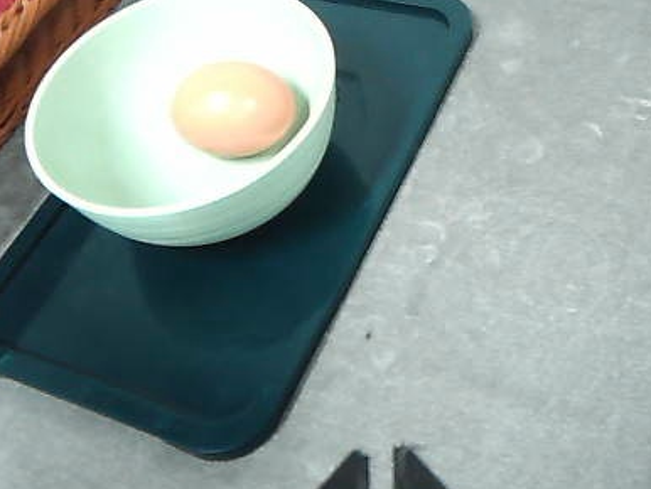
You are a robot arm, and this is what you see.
Question: How broad is the egg?
Answer: About 2.2 inches.

Question: So how far is the tray near (186, 344) from the bowl near (107, 150)?
Answer: About 3.9 inches.

